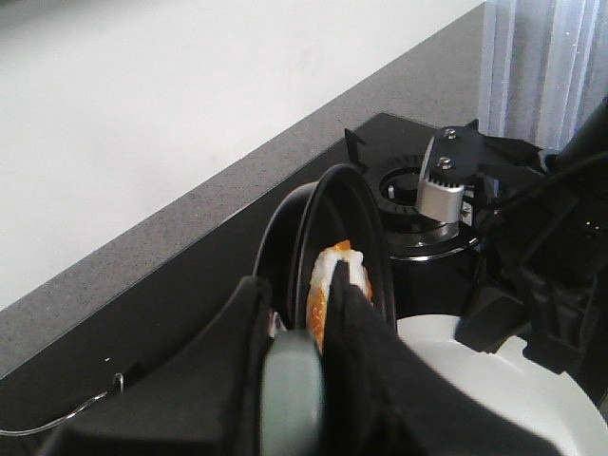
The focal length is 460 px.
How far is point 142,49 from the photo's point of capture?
0.54 metres

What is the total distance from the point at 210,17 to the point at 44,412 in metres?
0.47

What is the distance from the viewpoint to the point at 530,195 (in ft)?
0.83

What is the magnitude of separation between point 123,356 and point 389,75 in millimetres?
638

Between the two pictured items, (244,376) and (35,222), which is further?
(35,222)

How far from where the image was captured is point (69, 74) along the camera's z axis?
19.43 inches

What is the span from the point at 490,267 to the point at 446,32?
77.9 cm

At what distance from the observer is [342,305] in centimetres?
10.9

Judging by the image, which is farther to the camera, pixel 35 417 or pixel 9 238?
pixel 9 238

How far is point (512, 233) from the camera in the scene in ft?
0.90

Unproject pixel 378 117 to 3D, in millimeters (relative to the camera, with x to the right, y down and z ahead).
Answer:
(116, -141, 735)

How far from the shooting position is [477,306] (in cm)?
31.3

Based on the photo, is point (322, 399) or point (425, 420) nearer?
point (425, 420)

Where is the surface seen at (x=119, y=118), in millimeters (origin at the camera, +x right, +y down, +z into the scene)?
(-217, -104, 548)

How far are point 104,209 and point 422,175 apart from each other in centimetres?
44.8

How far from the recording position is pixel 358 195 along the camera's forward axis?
0.26 meters

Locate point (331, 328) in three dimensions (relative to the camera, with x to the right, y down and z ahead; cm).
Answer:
(0.6, 2.9, 11.3)

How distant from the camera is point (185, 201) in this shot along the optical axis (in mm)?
644

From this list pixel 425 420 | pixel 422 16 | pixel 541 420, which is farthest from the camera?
pixel 422 16

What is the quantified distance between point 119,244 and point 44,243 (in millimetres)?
84

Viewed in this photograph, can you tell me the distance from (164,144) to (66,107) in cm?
12.7

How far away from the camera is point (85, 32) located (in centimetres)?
48.9

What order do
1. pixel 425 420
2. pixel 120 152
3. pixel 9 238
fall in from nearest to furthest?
1. pixel 425 420
2. pixel 9 238
3. pixel 120 152
